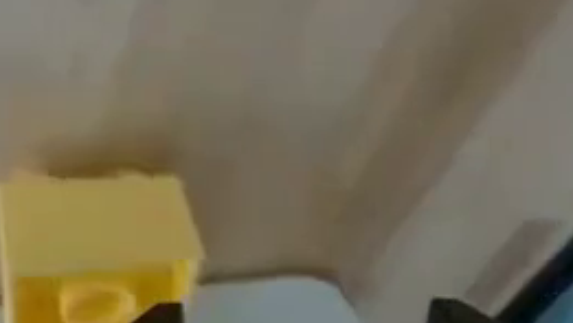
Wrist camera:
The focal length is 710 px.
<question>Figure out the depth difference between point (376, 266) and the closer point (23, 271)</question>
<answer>76 millimeters</answer>
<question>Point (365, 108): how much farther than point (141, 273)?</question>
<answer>23 millimeters</answer>
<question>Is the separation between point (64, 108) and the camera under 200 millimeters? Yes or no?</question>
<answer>yes</answer>
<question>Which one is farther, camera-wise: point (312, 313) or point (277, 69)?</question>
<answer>point (312, 313)</answer>
